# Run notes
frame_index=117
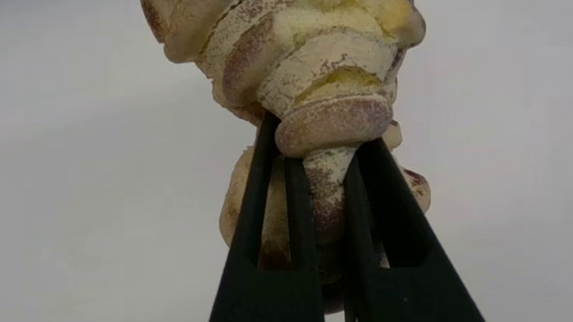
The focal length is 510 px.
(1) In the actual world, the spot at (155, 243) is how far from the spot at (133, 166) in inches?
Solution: 2.0
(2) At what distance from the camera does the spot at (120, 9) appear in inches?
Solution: 13.5
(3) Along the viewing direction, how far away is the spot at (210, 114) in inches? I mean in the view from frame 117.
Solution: 12.9
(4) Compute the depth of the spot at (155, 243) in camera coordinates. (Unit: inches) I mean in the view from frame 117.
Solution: 12.2
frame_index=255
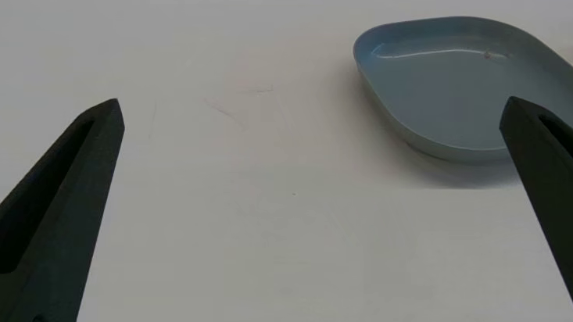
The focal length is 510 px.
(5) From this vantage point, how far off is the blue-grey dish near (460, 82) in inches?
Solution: 13.2
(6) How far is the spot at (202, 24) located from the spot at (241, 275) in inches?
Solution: 9.2
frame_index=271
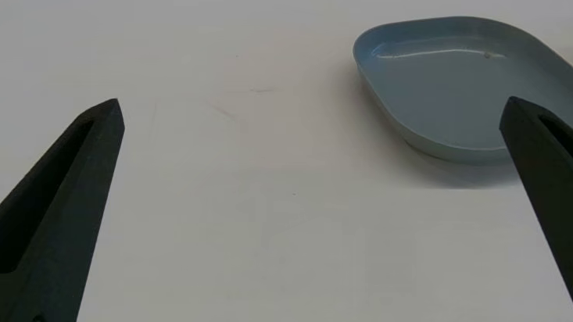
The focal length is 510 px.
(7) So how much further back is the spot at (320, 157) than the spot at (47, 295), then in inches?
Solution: 8.3
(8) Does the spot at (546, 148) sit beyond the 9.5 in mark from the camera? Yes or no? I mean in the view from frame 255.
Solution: No.
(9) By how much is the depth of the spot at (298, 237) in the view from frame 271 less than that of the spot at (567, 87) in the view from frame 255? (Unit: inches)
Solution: 2.6
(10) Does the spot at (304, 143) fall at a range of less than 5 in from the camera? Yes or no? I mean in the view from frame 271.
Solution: No.
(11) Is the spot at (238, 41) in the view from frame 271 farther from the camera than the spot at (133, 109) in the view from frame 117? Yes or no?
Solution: Yes.
